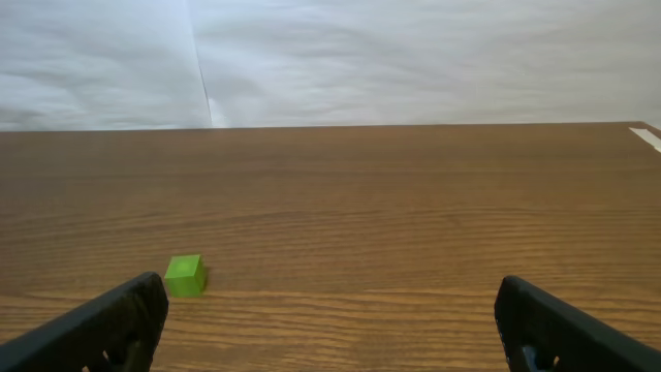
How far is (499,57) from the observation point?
1.847 ft

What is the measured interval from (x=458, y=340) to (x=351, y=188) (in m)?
0.236

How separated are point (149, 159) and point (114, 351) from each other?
53.2 cm

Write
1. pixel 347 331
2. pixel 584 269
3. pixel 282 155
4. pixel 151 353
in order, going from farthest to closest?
pixel 282 155, pixel 584 269, pixel 347 331, pixel 151 353

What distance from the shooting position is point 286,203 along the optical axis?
0.433 meters

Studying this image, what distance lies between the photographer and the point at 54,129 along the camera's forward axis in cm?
65.8

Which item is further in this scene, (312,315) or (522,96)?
(522,96)

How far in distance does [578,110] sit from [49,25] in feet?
3.037

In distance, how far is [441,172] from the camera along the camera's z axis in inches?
19.14

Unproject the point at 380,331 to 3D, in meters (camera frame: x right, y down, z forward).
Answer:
(0.042, 0.115, 0.275)

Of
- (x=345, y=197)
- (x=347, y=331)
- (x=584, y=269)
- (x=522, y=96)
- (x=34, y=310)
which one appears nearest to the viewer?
(x=347, y=331)

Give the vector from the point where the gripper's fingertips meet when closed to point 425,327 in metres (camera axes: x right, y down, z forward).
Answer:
(0.079, 0.083, 0.178)

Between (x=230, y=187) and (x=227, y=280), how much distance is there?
0.172 meters

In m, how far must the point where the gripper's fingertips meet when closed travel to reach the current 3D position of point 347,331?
0.198

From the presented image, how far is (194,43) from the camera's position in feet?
1.845

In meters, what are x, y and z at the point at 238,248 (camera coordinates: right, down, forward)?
(-0.098, 0.063, 0.364)

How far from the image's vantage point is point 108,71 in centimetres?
59.3

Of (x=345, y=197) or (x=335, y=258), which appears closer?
(x=335, y=258)

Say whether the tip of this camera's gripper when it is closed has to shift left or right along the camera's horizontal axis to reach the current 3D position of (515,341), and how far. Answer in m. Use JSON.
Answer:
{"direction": "right", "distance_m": 0.049}

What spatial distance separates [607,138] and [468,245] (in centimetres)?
40.6

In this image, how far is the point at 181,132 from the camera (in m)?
0.631

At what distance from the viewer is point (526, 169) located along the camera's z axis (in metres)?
0.486

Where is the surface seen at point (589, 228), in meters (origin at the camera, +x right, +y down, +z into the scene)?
(0.291, 0.044, 0.375)

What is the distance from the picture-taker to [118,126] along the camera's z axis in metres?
0.650

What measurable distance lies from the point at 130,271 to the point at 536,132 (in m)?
0.648

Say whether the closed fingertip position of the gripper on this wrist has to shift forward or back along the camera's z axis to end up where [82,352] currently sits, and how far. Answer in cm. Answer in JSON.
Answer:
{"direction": "back", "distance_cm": 3.2}

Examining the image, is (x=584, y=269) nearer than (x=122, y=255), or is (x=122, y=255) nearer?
(x=584, y=269)
